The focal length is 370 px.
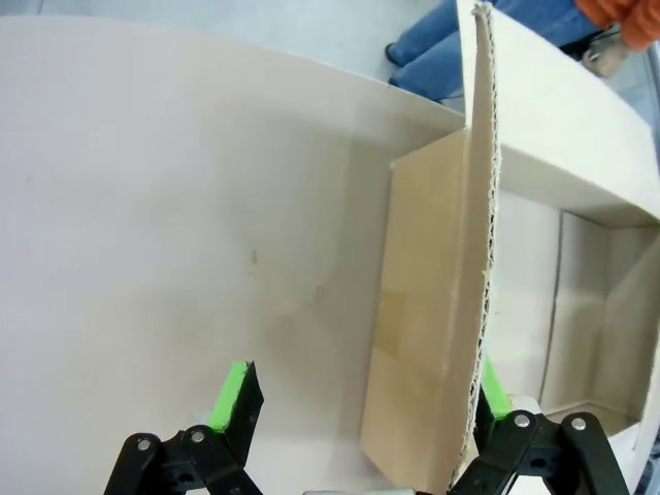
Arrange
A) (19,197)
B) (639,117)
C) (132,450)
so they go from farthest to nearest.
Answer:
(639,117), (19,197), (132,450)

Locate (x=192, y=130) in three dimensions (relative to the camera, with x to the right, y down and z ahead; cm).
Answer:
(-10.2, -9.1, 25.5)

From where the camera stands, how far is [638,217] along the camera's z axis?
325 millimetres

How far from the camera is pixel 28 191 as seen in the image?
0.214m

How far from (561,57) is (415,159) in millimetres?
185

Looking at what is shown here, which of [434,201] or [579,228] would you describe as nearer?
[434,201]

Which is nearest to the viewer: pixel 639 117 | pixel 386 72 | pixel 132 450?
pixel 132 450

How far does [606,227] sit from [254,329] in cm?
45.5

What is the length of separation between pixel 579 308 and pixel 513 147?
0.885 ft

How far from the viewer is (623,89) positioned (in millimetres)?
1147

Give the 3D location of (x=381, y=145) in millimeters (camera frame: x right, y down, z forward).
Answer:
(43, -90, 303)

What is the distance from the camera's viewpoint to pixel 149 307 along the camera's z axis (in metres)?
0.245

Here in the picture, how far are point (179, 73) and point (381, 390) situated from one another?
0.290m

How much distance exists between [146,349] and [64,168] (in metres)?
0.148

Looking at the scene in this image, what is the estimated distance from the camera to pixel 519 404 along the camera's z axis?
0.338 ft

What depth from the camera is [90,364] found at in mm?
230

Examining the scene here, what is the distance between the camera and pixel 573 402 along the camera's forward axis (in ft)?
1.266

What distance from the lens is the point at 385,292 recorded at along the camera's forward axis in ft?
0.952

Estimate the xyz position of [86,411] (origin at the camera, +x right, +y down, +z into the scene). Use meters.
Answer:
(-0.187, 0.122, 0.226)

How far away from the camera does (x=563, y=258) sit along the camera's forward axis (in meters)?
0.371

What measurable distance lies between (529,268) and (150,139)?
0.373 m

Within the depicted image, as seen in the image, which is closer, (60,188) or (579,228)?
(60,188)

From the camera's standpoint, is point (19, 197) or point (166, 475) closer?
point (166, 475)
